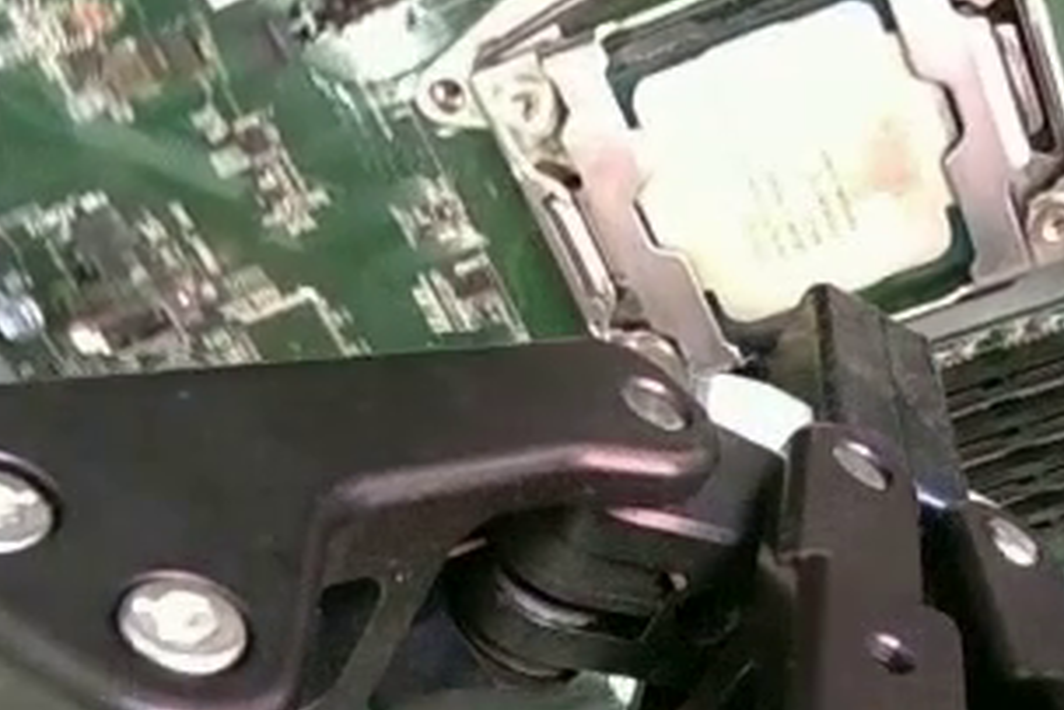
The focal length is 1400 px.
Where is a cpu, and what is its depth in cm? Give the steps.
Location: (792, 180)
Edge pixels: (645, 217), (946, 112)
Span in pixels = sqrt((946 - 645)^2 + (217 - 112)^2) = 319 px
True span ≈ 4.8 cm
Depth = focal length * true span / span in pixels = 1400 * 4.8 / 319 = 21.1 cm
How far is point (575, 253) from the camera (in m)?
0.221
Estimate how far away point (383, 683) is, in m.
0.100
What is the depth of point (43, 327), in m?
0.238
